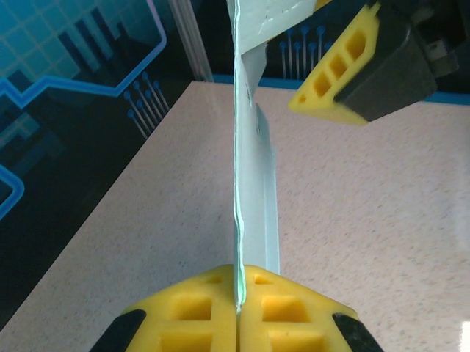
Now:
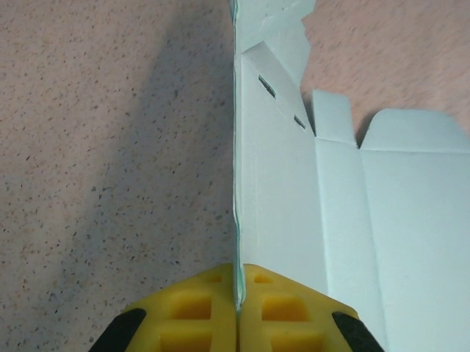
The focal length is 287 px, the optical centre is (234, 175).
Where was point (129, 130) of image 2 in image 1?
[197, 235]
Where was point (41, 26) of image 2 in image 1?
[159, 184]
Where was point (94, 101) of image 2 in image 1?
[181, 221]
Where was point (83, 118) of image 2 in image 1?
[176, 229]
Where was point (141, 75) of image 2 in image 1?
[203, 208]
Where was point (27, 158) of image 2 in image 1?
[151, 248]
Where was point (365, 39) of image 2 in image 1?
[312, 189]
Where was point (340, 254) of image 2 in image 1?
hidden
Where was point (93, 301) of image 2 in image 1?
hidden
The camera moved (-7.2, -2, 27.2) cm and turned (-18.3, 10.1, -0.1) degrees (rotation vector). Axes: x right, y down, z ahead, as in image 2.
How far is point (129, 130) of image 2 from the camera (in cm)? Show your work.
Match in image 1: (197, 235)
Lens distortion: small
Corrected for the turn = (197, 235) rotated by (18.3, -10.1, 0.1) degrees = (144, 143)
Shift in x = 144 - 129 = 15 px
Pixels from centre = 144 - 234 = -90 px
Depth = (focal length * move right - pixels from centre * move ahead) / shift = (287 * (-7.2) - (-90) * 27.2) / 15 = (-2066.4 - (-2448)) / 15 = 381.6 / 15 = 25.4 cm
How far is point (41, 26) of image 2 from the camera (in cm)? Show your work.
Match in image 1: (159, 184)
Lens distortion: small
Corrected for the turn = (159, 184) rotated by (18.3, -10.1, 0.1) degrees = (97, 87)
Shift in y = 87 - 26 = 61 px
Pixels from centre = 87 - 175 = -88 px
Depth = (focal length * move down - pixels from centre * move ahead) / shift = (287 * (-2) - (-88) * 27.2) / 61 = (-574 - (-2393.6)) / 61 = 1819.6 / 61 = 29.8 cm
